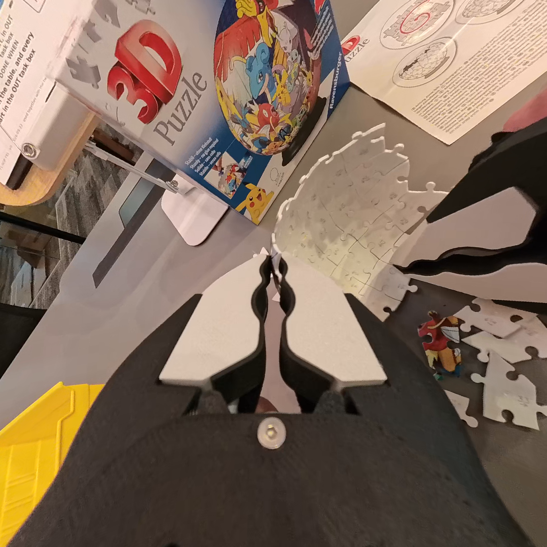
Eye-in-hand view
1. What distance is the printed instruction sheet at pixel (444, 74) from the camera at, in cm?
20.6 centimetres
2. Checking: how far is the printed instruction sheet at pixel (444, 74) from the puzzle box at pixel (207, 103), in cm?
21.1 centimetres
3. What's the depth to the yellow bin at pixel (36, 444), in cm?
31.8 centimetres
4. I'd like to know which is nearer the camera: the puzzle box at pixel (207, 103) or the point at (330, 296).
the point at (330, 296)
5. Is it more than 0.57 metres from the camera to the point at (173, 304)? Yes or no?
no
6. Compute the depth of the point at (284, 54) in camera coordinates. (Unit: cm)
19.4 centimetres
